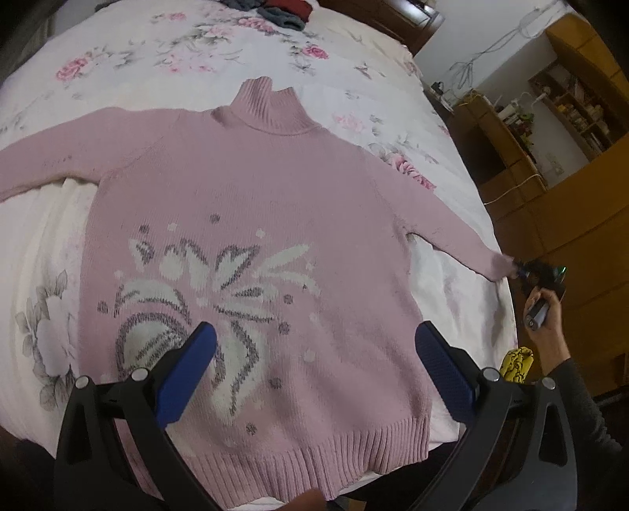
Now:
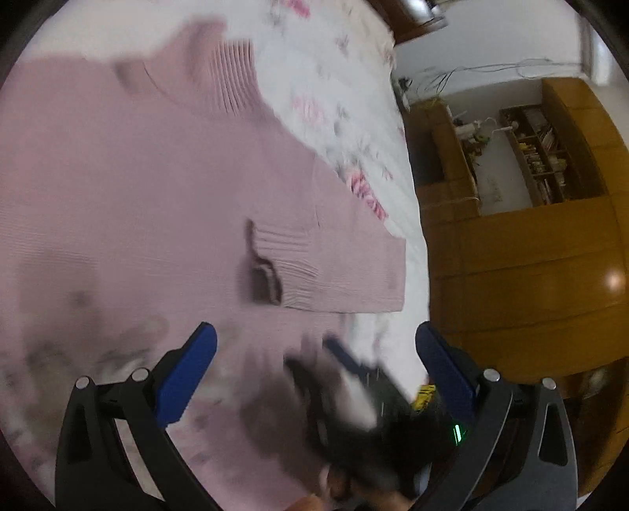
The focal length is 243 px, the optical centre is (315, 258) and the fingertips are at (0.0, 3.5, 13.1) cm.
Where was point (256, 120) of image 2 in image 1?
[313, 133]
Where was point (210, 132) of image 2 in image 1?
[285, 141]
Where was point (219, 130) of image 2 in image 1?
[290, 140]
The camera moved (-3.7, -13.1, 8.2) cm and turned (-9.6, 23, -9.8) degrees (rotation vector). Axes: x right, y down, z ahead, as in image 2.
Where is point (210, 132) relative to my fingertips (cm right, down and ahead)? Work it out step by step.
Same point in image 1: (285, 141)
Lens distortion: noticeable, but triangulation still works here
With the camera's turn undone = (285, 141) rotated by (9.6, -23, 9.8) degrees = (196, 51)
Shift in y = 51 − 132 = -81 px
Pixels from centre = 51 − 258 = -207 px
Depth = (focal length × move down − pixels from centre × move ahead) / shift = (243 × (-13.1) − (-207) × 8.2) / (-81) = (-3183.3 − (-1697.4)) / (-81) = -1485.9 / (-81) = 18.3 cm
Right of the camera ≈ -9.5 cm
Down from the camera ≈ -11.5 cm
Offset = (right, down, depth) − fingertips = (-9.5, -11.5, 18.3) − (0.0, 3.5, 13.1) = (-9.5, -15.0, 5.2) cm
Would the fingertips close on that exact spot? no
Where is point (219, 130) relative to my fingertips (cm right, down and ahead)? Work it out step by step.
Same point in image 1: (290, 140)
Lens distortion: noticeable, but triangulation still works here
With the camera's turn undone = (290, 140) rotated by (9.6, -23, 9.8) degrees = (203, 52)
Shift in y = 52 − 130 = -78 px
Pixels from centre = 52 − 258 = -206 px
Depth = (focal length × move down − pixels from centre × move ahead) / shift = (243 × (-13.1) − (-206) × 8.2) / (-78) = (-3183.3 − (-1689.2)) / (-78) = -1494.1 / (-78) = 19.2 cm
Right of the camera ≈ -9.0 cm
Down from the camera ≈ -12.1 cm
Offset = (right, down, depth) − fingertips = (-9.0, -12.1, 19.2) − (0.0, 3.5, 13.1) = (-9.0, -15.6, 6.1) cm
Would the fingertips close on that exact spot? no
